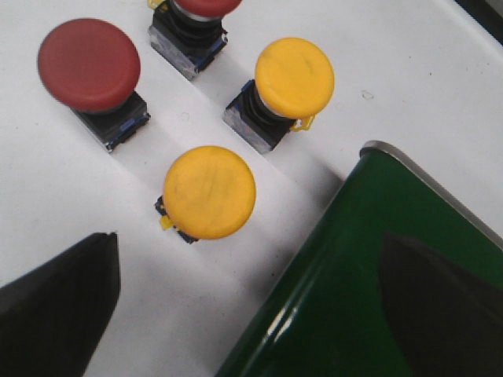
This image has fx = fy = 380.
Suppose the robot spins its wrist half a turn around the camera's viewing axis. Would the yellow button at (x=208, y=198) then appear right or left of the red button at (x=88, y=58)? left
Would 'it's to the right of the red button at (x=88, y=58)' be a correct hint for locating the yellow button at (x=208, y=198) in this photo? yes
